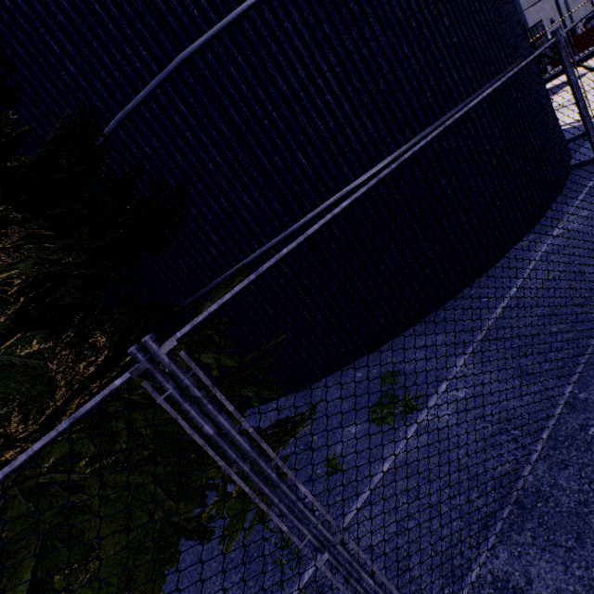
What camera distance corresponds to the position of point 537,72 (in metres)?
7.25

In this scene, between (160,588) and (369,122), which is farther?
(369,122)

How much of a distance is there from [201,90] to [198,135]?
644 millimetres

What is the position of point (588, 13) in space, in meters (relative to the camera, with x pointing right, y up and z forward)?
(3.53, 3.43, 3.60)

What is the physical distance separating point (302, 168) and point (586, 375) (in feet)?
15.5

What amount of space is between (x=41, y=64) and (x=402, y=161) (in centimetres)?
620

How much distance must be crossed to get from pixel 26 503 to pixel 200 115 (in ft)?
17.5

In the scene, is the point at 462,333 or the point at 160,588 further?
the point at 462,333

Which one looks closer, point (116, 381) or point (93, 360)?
point (116, 381)

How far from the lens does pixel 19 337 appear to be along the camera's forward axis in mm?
4012

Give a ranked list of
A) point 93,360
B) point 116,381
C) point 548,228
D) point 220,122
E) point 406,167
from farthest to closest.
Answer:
point 548,228
point 406,167
point 220,122
point 93,360
point 116,381

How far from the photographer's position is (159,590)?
2.39 m

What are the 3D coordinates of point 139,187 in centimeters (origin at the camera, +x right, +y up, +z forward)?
(-283, 198, 534)

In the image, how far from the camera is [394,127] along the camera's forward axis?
5.20m

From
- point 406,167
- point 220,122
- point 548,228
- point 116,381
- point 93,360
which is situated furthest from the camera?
point 548,228

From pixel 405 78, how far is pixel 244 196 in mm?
3422

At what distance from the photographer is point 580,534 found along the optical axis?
230 cm

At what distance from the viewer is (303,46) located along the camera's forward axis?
4707mm

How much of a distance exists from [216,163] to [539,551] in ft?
19.9

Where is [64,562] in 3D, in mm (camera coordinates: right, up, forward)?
(-2399, -2744, 3064)

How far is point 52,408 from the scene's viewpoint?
2131 millimetres

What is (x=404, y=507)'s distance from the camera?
3244mm

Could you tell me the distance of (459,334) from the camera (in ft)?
16.3
